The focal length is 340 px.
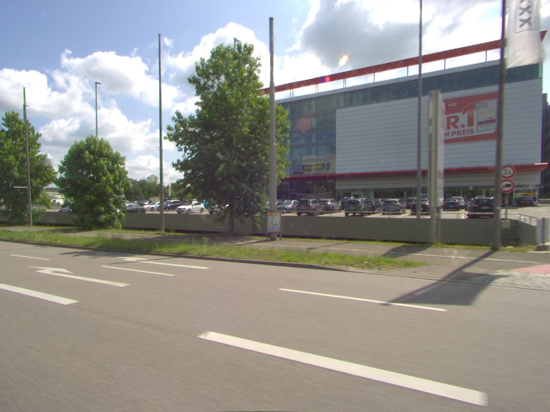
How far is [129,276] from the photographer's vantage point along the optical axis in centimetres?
825

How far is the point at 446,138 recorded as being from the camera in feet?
215

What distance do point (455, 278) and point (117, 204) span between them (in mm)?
23512

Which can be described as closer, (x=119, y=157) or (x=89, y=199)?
(x=89, y=199)

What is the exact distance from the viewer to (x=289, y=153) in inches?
750

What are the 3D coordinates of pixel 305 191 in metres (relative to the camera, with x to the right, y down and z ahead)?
(6.87, -3.10, 78.14)

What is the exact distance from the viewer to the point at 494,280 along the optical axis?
8.16 meters

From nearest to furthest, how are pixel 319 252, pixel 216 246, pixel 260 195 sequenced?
1. pixel 319 252
2. pixel 216 246
3. pixel 260 195

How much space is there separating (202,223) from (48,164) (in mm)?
17625

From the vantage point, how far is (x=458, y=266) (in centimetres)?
948

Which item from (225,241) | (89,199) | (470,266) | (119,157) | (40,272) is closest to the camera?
(40,272)

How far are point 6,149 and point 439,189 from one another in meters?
35.7

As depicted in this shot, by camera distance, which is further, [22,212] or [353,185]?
[353,185]

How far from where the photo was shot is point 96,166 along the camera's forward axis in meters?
23.3

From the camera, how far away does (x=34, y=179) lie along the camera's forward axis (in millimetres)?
31011

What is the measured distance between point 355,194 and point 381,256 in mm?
66393

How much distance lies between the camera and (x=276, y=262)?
1019 cm

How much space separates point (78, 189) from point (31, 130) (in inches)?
562

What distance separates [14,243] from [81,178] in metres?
7.20

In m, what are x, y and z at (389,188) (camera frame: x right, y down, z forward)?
(23.48, -3.48, 70.65)

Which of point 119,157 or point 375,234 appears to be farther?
point 119,157

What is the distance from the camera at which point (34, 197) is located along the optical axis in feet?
104

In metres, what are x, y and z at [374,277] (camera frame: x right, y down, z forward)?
(2.45, 1.70, 8.45)
